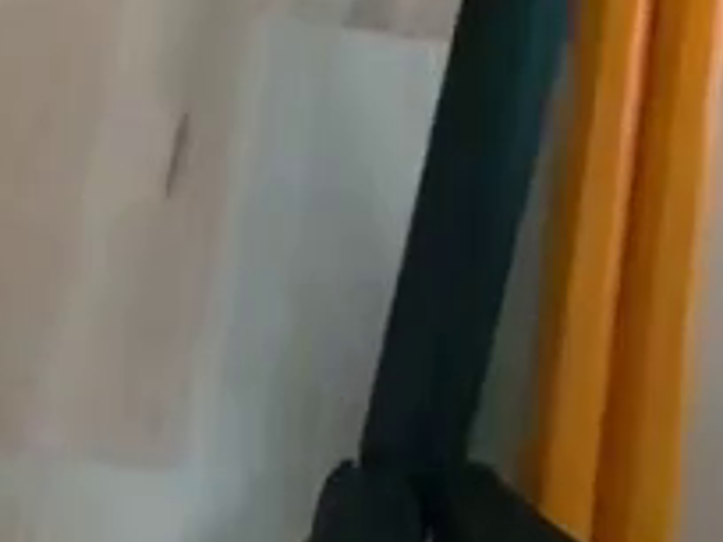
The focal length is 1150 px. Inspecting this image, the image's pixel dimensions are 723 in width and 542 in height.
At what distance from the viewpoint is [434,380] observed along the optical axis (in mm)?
95

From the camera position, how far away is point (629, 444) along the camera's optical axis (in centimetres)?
9.9

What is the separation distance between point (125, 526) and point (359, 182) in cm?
3.8

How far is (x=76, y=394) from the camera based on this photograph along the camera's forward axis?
0.348 feet

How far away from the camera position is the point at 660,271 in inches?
3.97

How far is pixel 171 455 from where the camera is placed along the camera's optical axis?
0.105 meters

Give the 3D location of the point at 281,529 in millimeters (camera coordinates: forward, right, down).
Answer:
(104, -7, 24)

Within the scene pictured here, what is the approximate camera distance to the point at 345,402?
0.348 feet

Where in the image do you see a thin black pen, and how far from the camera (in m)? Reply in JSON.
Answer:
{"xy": [490, 40], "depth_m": 0.097}

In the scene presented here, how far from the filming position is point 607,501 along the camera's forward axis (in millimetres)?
99

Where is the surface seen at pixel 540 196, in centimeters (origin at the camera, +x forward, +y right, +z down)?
(10.5, 1.6, -0.7)

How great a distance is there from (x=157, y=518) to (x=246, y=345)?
0.70 inches

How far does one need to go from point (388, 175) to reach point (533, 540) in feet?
0.126

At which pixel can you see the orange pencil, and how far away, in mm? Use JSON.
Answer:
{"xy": [657, 168], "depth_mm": 102}

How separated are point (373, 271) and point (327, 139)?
13 millimetres

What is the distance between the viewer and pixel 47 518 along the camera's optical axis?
0.104 metres
